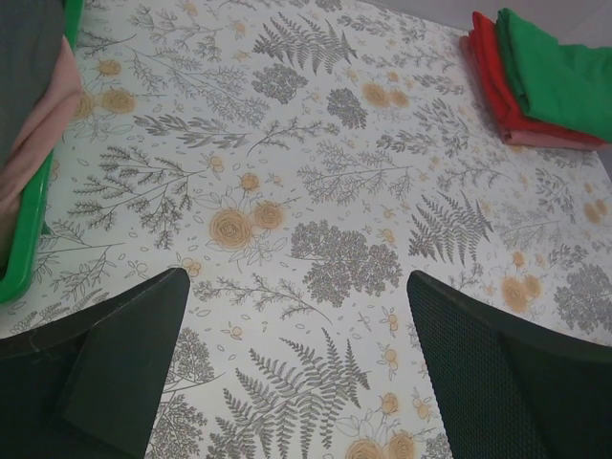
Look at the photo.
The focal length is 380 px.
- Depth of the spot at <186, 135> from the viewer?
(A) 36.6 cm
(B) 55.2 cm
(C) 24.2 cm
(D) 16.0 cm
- (A) 36.6 cm
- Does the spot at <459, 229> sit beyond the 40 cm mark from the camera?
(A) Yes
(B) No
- (A) Yes
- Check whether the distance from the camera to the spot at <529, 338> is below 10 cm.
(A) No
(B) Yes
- (B) Yes
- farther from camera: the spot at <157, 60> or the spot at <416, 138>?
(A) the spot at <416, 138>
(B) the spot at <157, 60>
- (A) the spot at <416, 138>
